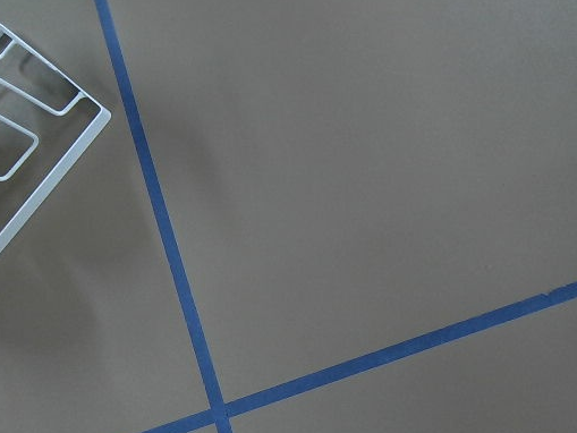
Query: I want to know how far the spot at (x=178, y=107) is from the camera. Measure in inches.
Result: 16.2 inches
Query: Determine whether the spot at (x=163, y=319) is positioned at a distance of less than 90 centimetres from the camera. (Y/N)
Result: Y
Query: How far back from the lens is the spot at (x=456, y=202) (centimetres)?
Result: 35.9 centimetres
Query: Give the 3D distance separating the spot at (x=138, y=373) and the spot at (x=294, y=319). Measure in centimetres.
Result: 11.8 centimetres
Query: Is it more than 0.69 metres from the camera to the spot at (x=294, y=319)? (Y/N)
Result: N
